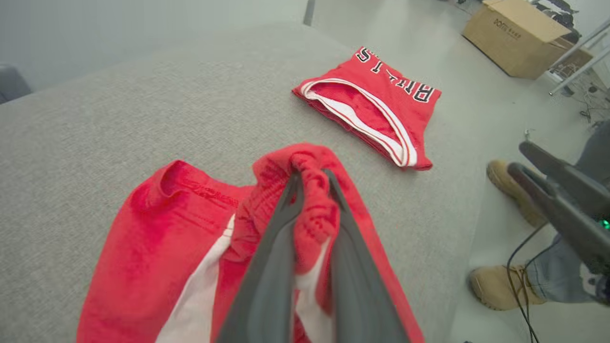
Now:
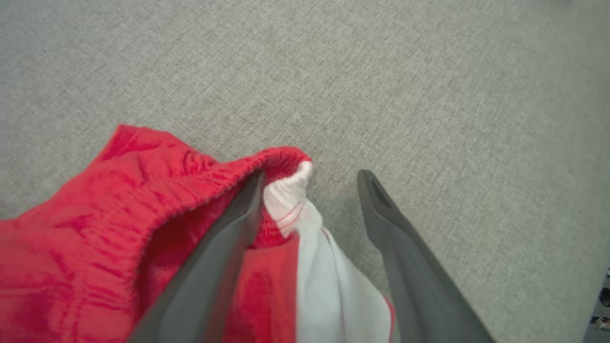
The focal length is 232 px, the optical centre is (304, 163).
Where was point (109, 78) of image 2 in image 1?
[104, 201]
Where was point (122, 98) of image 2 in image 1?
[111, 218]
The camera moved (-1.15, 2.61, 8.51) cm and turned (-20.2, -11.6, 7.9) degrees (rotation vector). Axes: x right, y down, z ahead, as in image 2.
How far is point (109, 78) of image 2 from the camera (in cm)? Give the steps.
Match in image 1: (104, 201)
Lens distortion: too large to triangulate
Estimated depth ~ 12.0 cm
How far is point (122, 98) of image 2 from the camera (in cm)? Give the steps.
Match in image 1: (111, 218)
Lens distortion: too large to triangulate
Estimated depth ~ 11.7 cm
